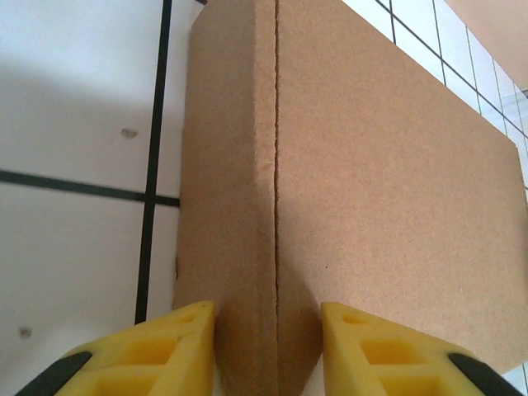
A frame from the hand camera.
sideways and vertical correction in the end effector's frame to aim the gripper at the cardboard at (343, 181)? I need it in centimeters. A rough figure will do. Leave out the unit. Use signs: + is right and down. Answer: (3, -3)
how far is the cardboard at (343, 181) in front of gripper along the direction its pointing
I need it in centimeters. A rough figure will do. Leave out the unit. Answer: 4
